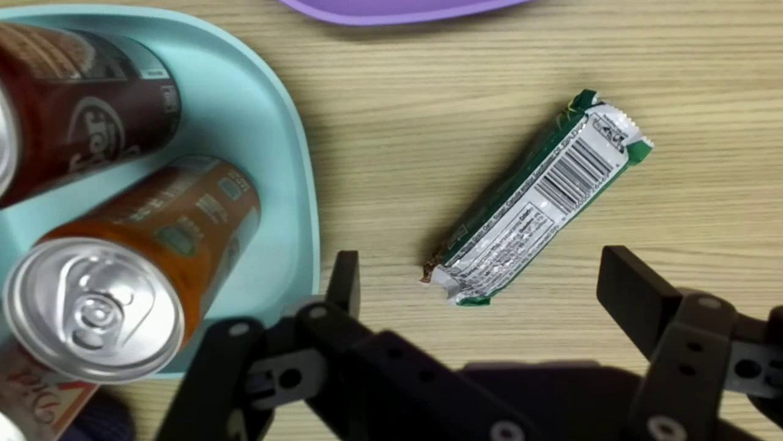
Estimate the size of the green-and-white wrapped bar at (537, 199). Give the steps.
Actual span ≈ 12.8 cm
Edge pixels: (446, 291), (624, 113)
Apparent span = √((624 − 446)² + (291 − 113)²) = 252 px
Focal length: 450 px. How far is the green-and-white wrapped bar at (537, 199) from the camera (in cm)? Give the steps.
Distance = focal length × actual span / apparent span = 450 × 12.8 / 252 = 22.9 cm
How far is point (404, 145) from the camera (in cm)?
24.3
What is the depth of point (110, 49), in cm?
18.0
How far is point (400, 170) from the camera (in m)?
0.249
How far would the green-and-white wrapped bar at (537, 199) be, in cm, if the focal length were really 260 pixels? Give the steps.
Distance = focal length × actual span / apparent span = 260 × 12.8 / 252 = 13.2 cm
